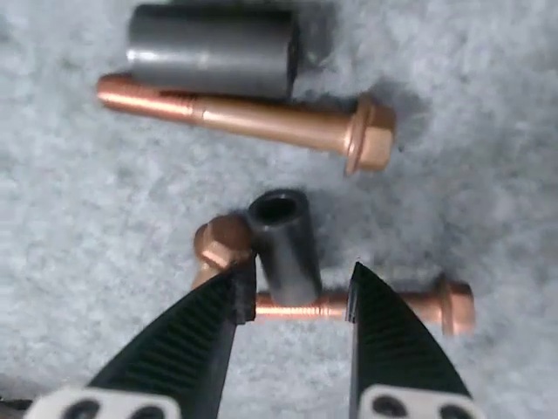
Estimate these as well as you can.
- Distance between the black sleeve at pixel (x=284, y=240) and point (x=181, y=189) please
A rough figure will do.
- 4 centimeters
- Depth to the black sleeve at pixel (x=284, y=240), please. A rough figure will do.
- 11 centimeters
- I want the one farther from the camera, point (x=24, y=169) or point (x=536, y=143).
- point (x=24, y=169)
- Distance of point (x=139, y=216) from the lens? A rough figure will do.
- 14 centimeters
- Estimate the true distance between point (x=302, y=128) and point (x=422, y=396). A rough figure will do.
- 6 centimeters
